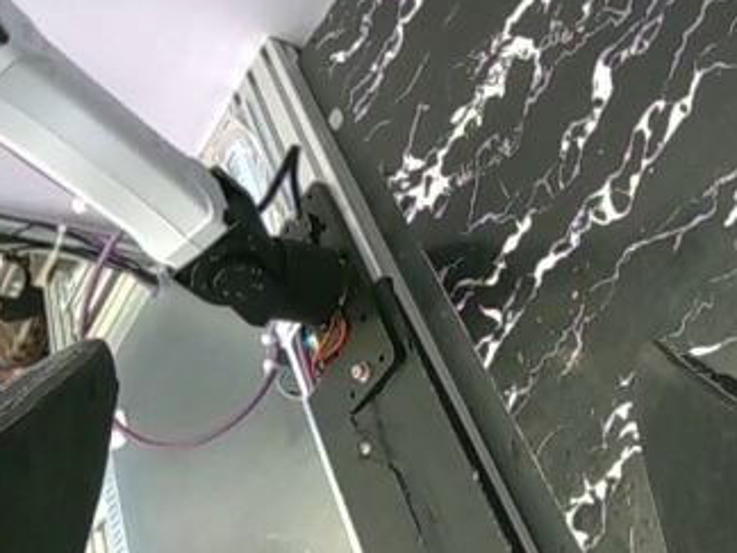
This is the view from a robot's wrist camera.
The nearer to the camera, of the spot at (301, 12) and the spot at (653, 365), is the spot at (653, 365).
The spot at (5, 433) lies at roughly 10.5cm from the camera.
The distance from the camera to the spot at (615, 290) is 49.8cm.
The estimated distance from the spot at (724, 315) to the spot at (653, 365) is 32.9cm.
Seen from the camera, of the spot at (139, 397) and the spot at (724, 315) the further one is the spot at (139, 397).
